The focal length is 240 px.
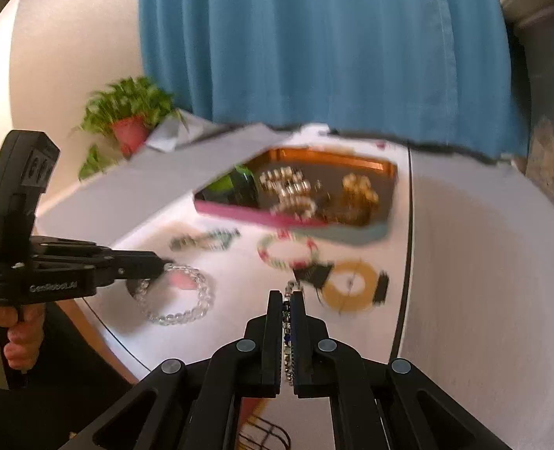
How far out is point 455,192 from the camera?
297mm

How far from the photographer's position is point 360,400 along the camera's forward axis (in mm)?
49

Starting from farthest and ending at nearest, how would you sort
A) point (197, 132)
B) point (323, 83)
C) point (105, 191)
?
point (197, 132) → point (323, 83) → point (105, 191)

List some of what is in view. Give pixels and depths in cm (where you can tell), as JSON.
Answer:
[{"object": "silver bead chain", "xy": [289, 353]}, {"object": "blue curtain", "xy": [322, 48], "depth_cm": 52.2}, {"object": "potted plant", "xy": [130, 119], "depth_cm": 62.7}]

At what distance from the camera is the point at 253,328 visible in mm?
90

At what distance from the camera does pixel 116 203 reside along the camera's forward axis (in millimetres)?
380

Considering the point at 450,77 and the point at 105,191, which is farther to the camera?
the point at 105,191

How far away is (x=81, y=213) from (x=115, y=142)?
503mm

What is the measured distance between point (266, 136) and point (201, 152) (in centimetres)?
19.8

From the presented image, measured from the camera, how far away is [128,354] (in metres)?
0.13

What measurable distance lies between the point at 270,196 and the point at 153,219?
0.17 meters

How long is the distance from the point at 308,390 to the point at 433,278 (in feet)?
0.53

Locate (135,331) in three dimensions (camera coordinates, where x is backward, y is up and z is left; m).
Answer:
(-0.149, -0.081, 0.110)

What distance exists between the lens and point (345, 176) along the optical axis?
0.37 m

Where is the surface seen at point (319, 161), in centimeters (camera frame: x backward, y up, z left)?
(-44.1, 12.1, -8.0)

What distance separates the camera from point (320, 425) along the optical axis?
91 mm

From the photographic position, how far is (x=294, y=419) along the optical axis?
0.10m

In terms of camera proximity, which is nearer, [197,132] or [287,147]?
[287,147]
